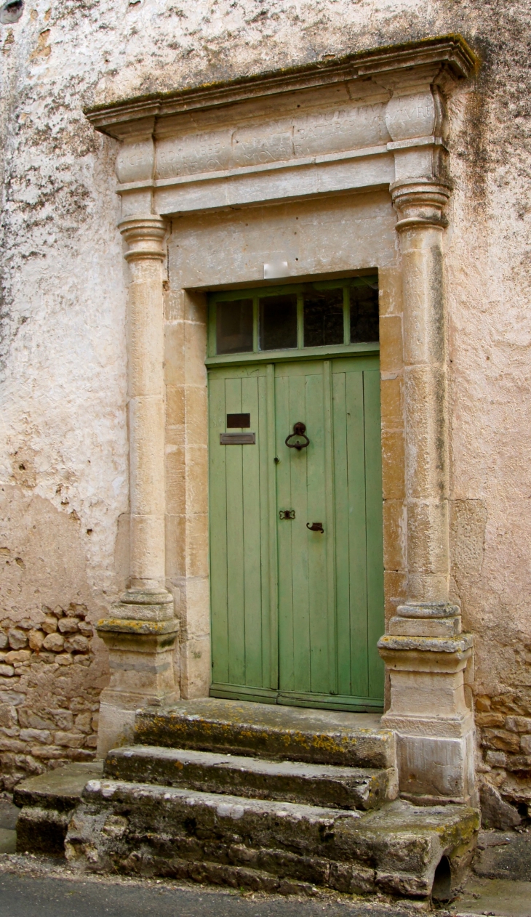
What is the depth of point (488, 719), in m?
4.484
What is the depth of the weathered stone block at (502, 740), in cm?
446.9
